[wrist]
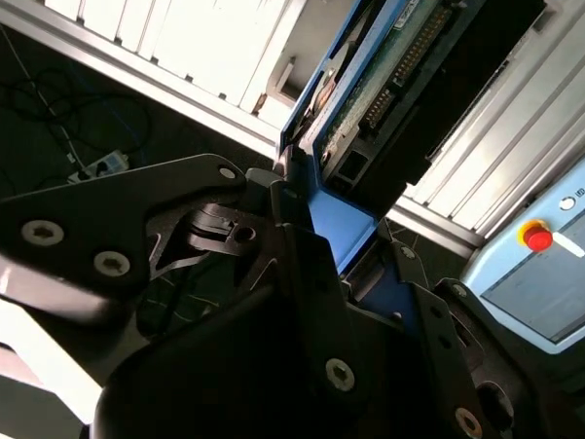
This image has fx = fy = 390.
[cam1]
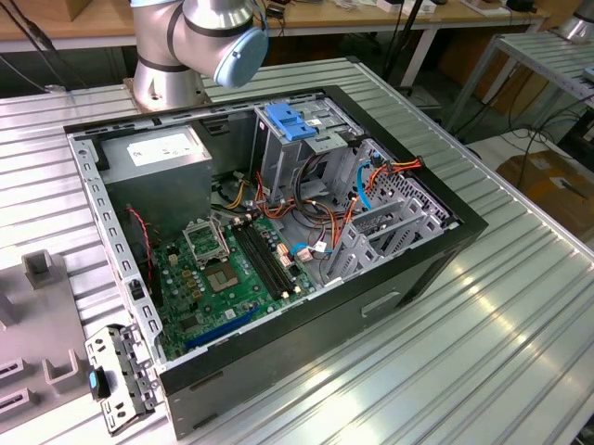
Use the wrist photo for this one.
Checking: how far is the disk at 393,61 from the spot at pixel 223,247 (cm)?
My estimate is 7.6 cm.
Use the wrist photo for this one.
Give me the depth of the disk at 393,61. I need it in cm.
Looks like 11.6 cm.
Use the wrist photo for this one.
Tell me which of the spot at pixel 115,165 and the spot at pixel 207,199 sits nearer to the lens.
The closer one is the spot at pixel 207,199.
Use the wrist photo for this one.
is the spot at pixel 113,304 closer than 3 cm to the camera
No.
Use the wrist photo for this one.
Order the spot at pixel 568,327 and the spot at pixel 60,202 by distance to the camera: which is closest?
The spot at pixel 60,202, by the look of it.
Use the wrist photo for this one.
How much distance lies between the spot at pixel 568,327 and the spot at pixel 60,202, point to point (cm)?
Close to 65.9 cm.
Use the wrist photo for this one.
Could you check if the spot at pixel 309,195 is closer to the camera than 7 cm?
No.
